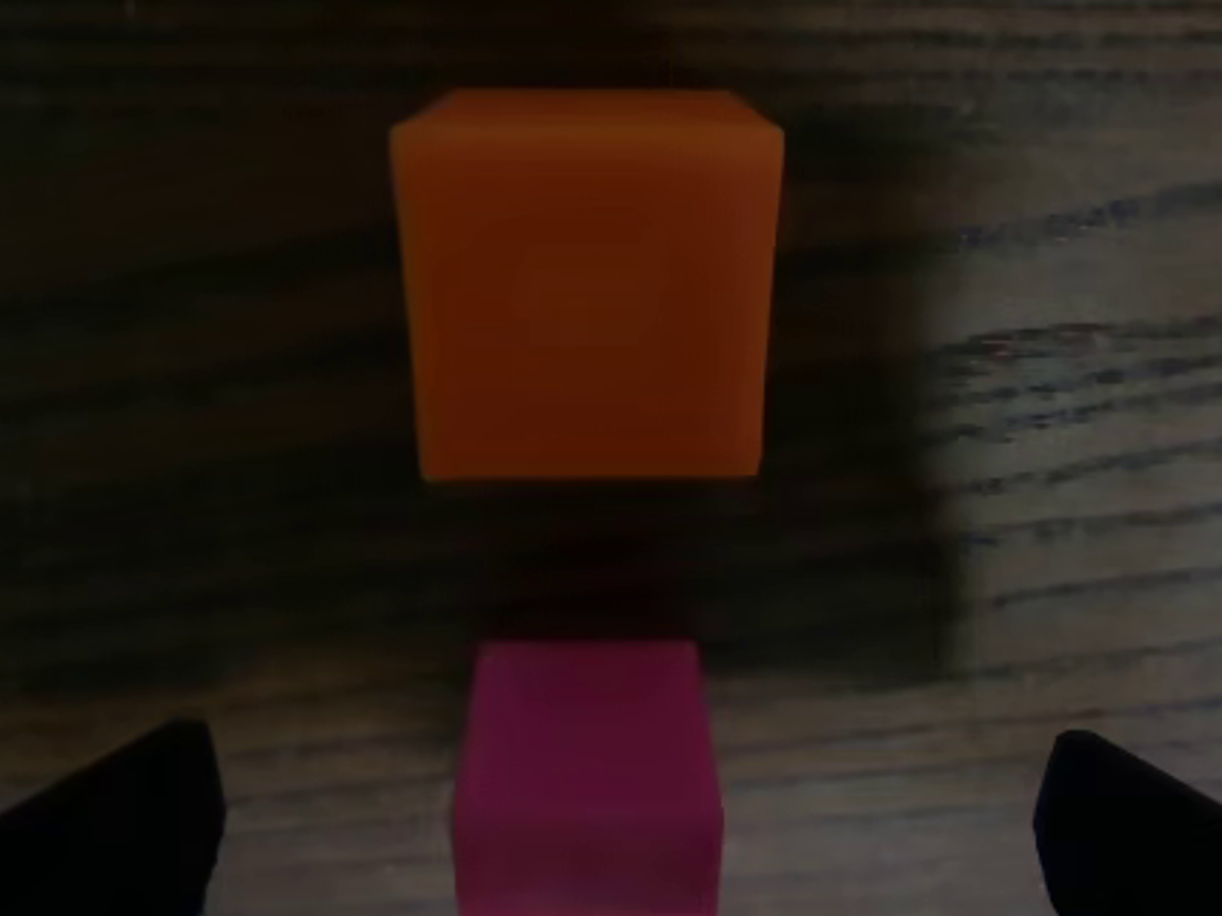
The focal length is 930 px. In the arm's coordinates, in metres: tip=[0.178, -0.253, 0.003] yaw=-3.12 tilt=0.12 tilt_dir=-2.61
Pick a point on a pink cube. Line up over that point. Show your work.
Pink cube: at (590, 802)
Going straight down, the gripper lands at: (620, 786)
Offset right in the picture ≈ -0.004 m
Offset up in the picture ≈ 0.007 m
Picture right, in the arm's axes = (cos(yaw), sin(yaw)) = (cos(-3.12), sin(-3.12)) = (-1.000, -0.022)
Picture up, in the arm's axes = (-sin(yaw), cos(yaw)) = (0.022, -1.000)
Move = offset right × picture right + offset up × picture up = -0.004 × (-1.000, -0.022) + 0.007 × (0.022, -1.000) = (0.004, -0.007) m
New position = tip + move = (0.178, -0.253) + (0.004, -0.007) = (0.182, -0.260) m
Length of the move = √(0.004² + (-0.007)²) = 0.008 m
Lined up before moving (within 0.02 m)? 0.008 < 0.02, so yes
